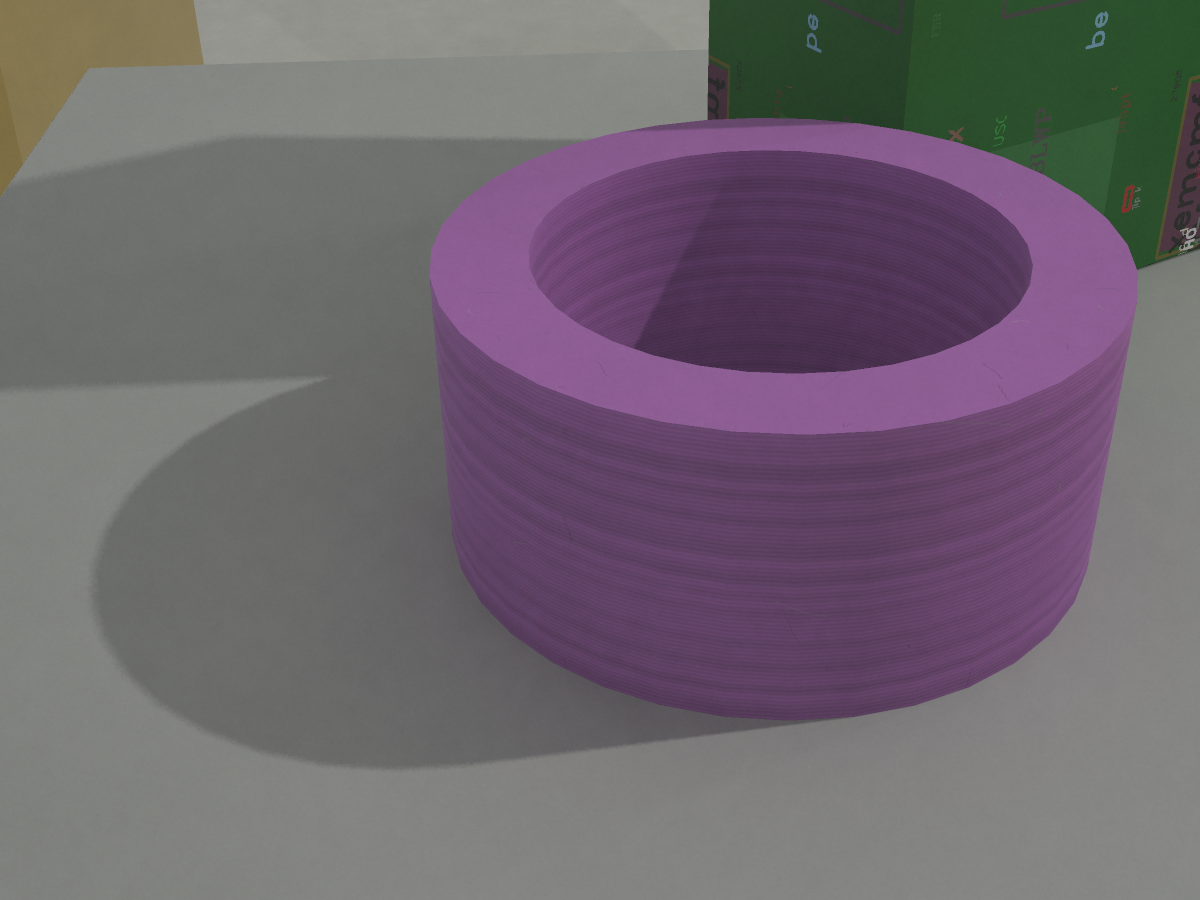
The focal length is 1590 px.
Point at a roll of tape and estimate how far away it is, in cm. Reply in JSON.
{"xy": [778, 478], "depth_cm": 20.2}
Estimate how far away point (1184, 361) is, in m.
0.31
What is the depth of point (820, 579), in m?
0.21
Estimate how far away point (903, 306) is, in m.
0.28
